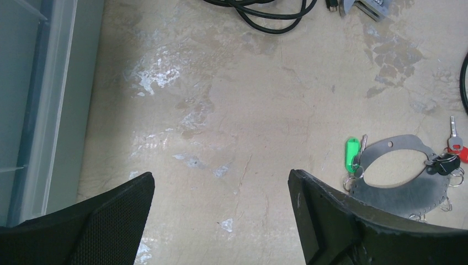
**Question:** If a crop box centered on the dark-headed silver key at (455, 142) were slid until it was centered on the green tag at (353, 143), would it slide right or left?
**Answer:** Left

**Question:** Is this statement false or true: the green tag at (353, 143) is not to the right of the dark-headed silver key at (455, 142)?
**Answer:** True

